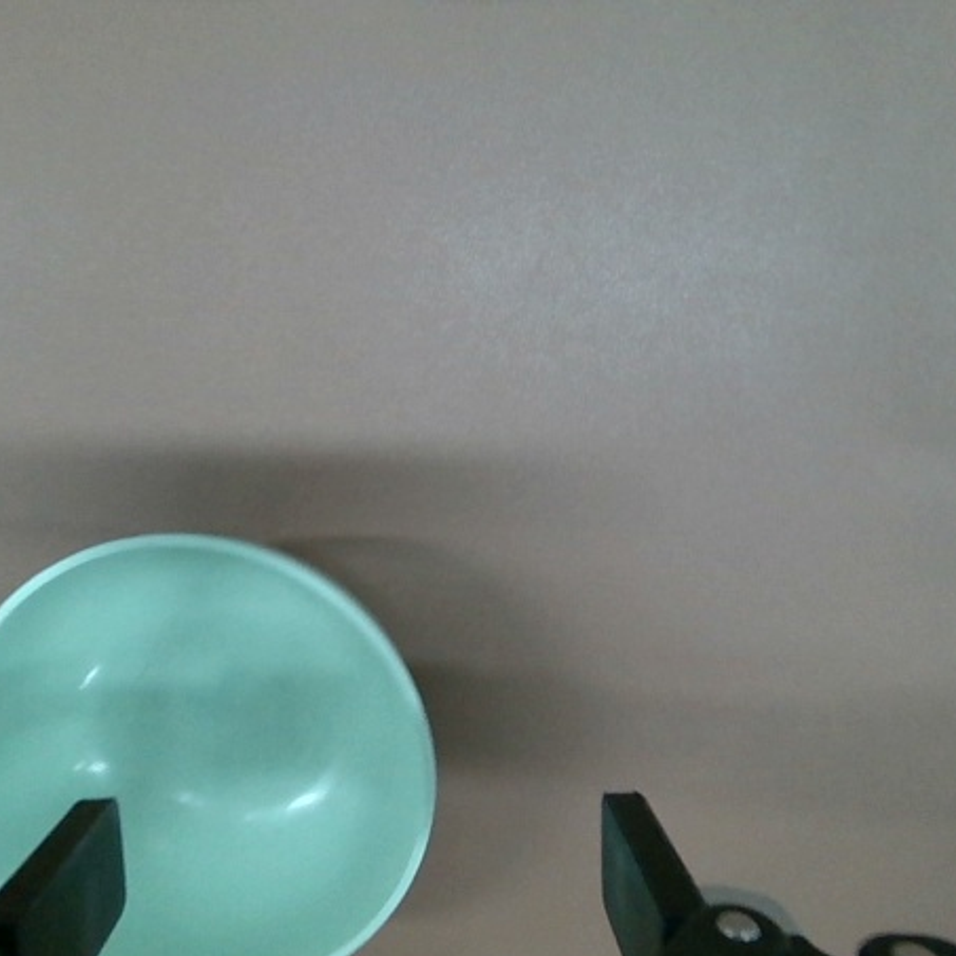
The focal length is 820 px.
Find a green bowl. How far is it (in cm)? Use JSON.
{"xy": [190, 676], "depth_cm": 26.3}
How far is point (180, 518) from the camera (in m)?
0.261
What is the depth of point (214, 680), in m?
0.263
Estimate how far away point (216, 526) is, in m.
0.261
